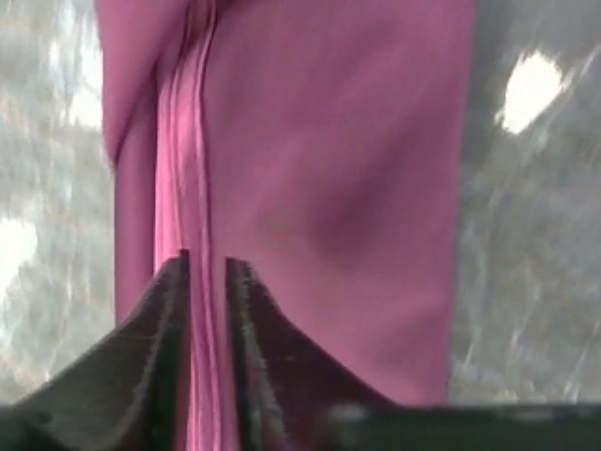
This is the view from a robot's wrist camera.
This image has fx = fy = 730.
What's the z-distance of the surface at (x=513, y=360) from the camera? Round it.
19 cm from the camera.
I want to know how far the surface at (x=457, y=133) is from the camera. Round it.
16 cm from the camera.
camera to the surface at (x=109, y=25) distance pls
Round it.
Somewhere near 14 cm.
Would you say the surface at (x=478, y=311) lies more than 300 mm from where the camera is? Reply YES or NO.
NO.
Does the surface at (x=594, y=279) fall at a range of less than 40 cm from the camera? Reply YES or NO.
YES.
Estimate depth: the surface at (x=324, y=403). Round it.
Depth: 8 cm.
